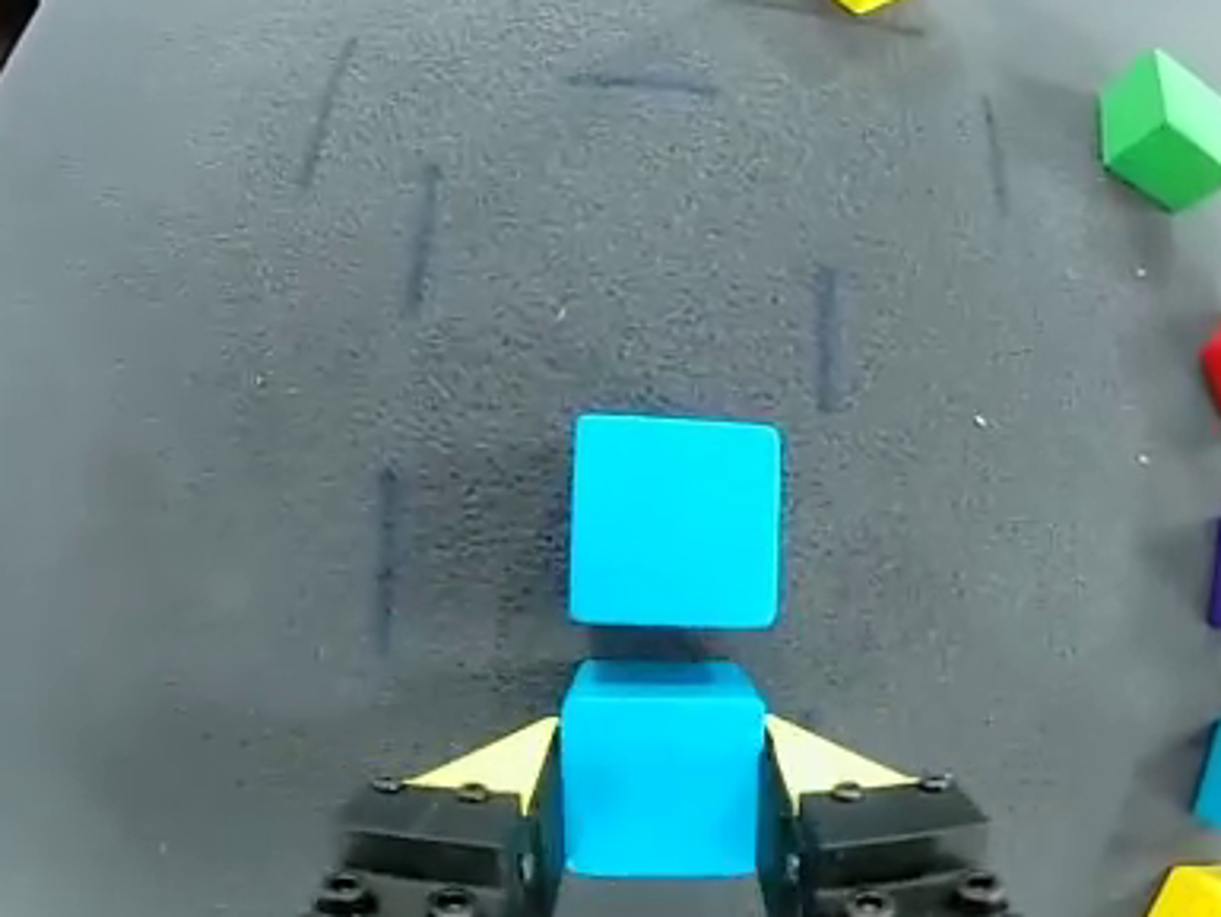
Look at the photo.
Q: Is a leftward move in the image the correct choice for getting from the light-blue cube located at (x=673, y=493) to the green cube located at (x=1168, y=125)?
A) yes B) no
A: B)
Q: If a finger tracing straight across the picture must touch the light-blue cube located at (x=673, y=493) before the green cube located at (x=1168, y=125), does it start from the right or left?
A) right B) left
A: B)
